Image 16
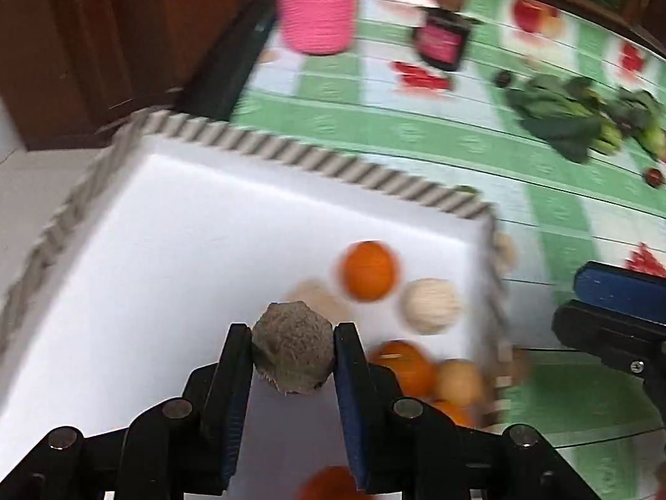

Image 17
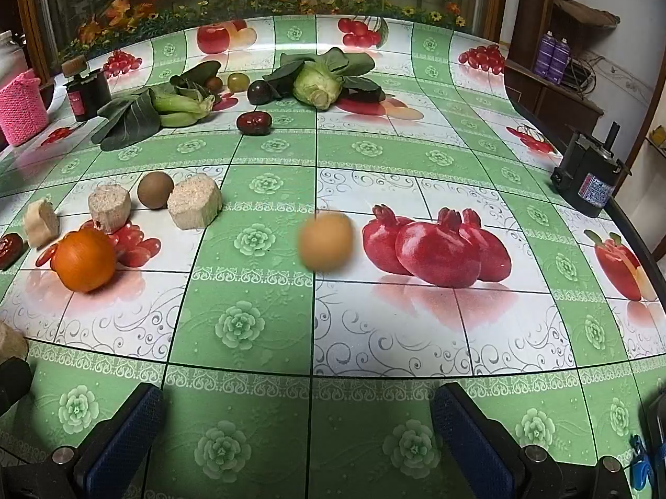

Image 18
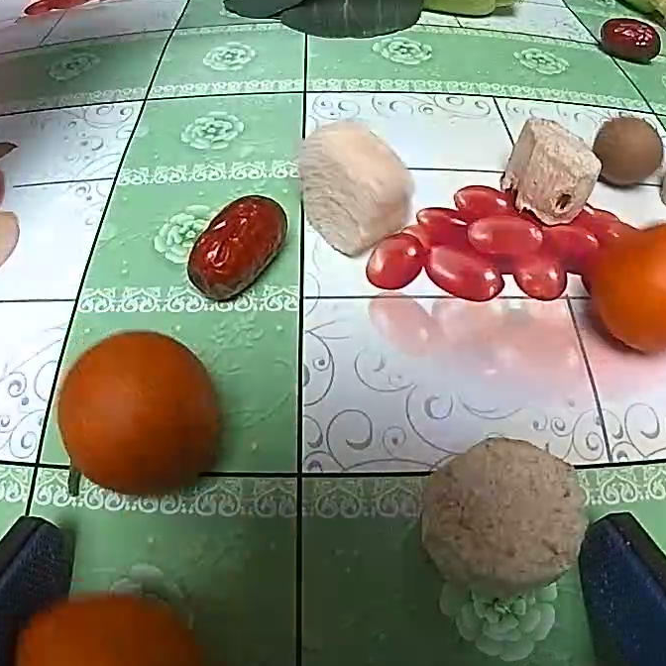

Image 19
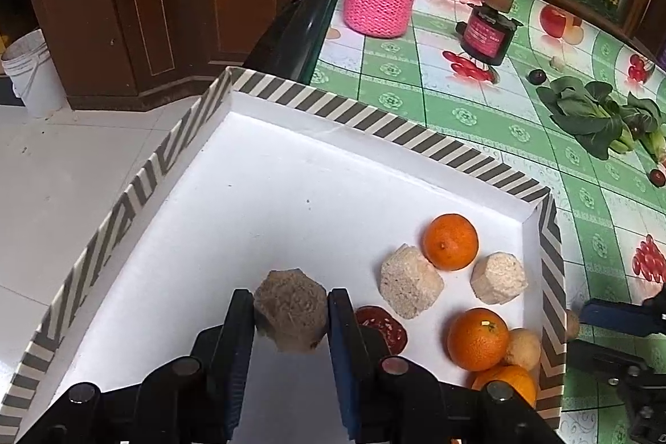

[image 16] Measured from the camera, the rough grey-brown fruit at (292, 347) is 10.9 cm away.
